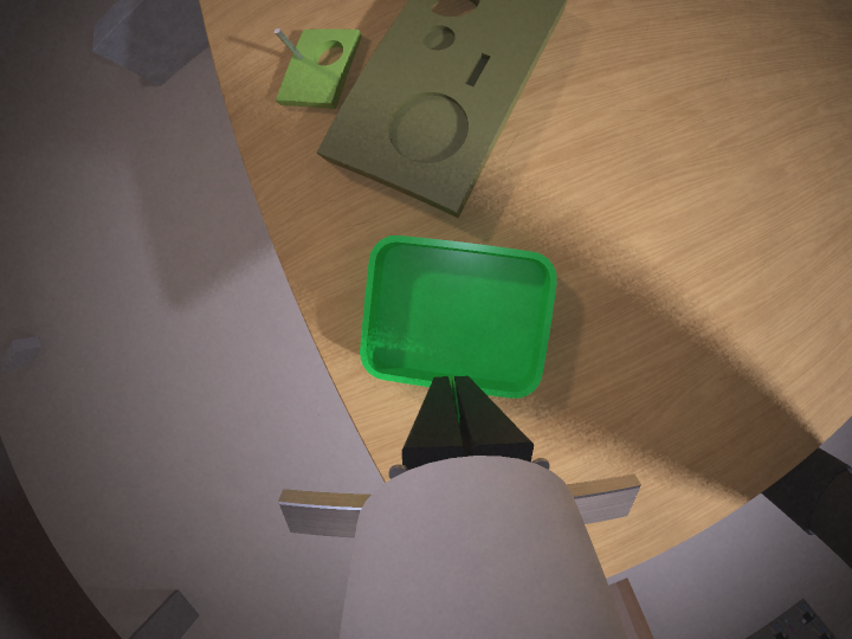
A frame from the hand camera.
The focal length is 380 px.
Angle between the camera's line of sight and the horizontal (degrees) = 80
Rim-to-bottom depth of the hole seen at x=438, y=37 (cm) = 0.6
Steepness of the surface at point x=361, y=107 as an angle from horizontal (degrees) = 0
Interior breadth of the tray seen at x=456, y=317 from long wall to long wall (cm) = 8.2
